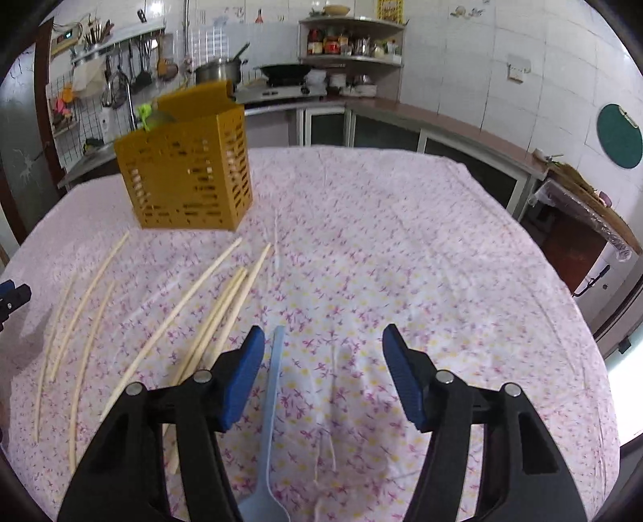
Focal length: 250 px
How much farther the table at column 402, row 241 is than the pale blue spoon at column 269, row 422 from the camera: 12.7 cm.
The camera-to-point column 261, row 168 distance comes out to 39.3 cm.
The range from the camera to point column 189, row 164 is 21.2 cm.
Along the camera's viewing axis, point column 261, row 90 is 96.3 cm out.
